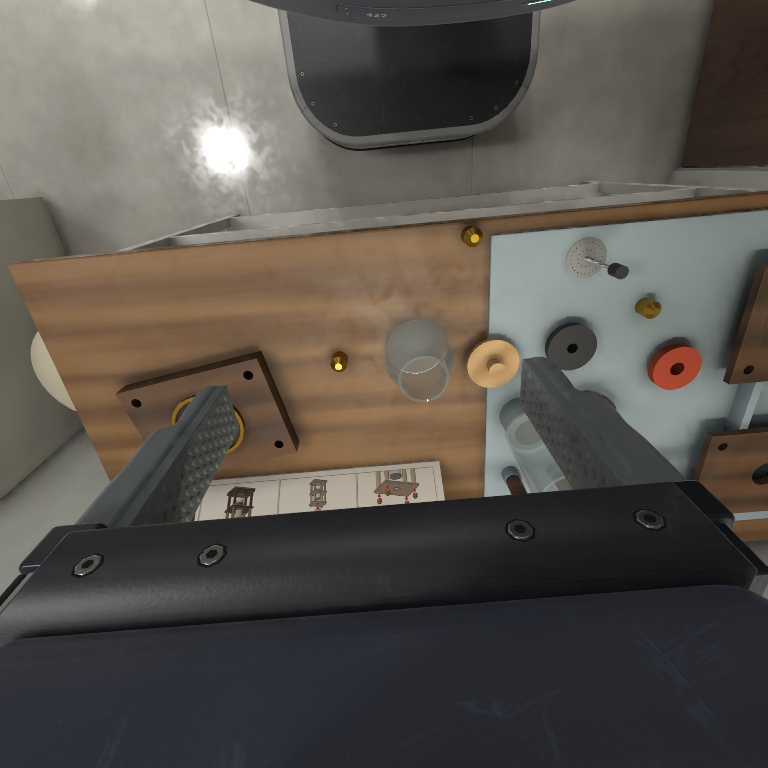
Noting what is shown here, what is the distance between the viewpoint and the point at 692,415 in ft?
1.746

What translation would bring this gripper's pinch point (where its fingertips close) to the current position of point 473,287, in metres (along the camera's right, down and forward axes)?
(0.100, -0.109, 0.296)

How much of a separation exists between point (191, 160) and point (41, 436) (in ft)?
2.571

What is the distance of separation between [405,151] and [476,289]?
0.797 metres

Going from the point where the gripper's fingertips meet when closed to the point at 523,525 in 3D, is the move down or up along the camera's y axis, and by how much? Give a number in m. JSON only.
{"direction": "down", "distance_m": 0.019}

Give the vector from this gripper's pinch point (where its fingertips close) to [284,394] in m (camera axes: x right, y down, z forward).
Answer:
(-0.117, 0.009, 0.349)

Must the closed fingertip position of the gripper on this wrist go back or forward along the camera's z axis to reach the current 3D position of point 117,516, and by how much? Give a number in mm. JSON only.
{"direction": "back", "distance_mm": 65}

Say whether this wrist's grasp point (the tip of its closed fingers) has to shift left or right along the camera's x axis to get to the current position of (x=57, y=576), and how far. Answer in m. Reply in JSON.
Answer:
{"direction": "left", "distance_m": 0.050}

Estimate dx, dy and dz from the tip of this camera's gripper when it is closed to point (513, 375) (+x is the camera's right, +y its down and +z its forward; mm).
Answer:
(152, -14, 322)

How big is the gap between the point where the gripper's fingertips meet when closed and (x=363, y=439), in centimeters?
38.8

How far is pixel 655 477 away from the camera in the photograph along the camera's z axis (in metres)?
0.094

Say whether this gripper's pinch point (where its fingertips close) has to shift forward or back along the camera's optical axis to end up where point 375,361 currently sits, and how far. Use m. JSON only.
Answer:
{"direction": "forward", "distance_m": 0.333}

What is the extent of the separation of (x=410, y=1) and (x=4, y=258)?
1119 millimetres

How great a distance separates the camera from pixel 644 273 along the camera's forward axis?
0.450 meters

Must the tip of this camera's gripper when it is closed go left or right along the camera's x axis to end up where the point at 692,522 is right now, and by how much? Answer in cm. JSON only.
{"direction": "right", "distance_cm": 5.2}

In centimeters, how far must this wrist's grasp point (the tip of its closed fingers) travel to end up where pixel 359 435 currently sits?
38.4

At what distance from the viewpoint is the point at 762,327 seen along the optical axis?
1.466 feet

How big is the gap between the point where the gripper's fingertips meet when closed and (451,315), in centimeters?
33.0

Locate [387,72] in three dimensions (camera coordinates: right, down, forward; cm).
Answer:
(0.7, -59.2, 80.5)

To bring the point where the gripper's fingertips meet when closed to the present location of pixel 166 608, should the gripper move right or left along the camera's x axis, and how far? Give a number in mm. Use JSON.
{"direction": "left", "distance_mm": 28}
